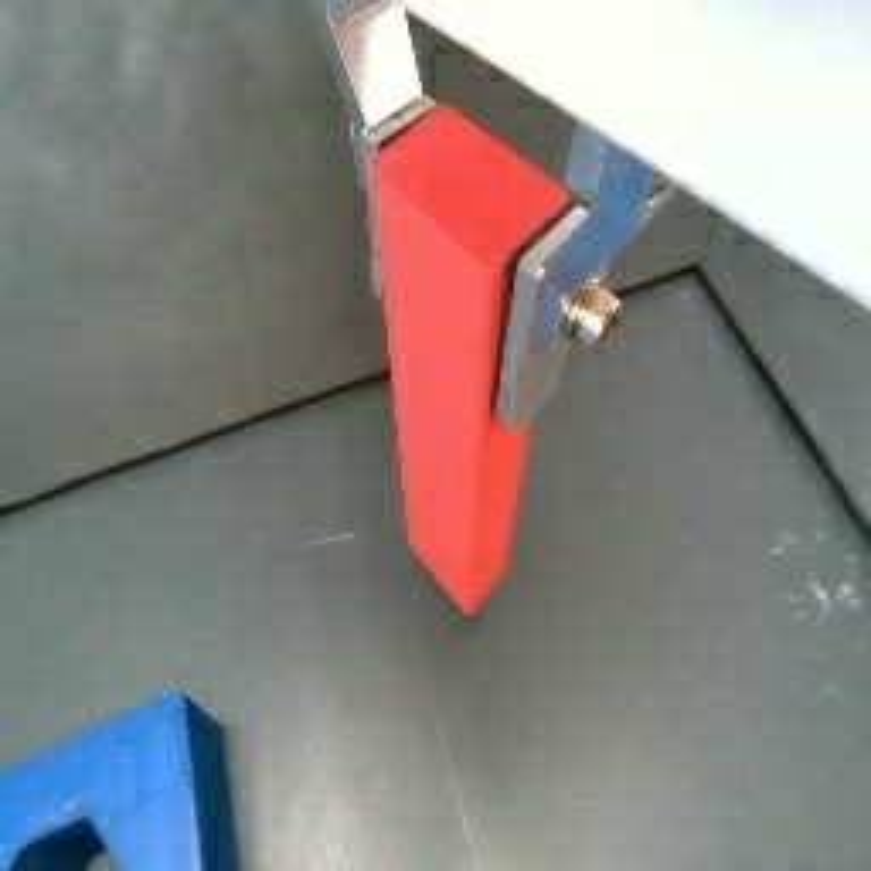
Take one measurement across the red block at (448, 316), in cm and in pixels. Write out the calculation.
Physical size ≈ 15.4 cm
Edge pixels: (411, 546), (479, 130)
Apparent size = √((479 - 411)² + (546 - 130)²) = 422 px
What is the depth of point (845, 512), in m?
0.301
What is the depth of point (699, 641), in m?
0.267
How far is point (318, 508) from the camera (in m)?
0.293
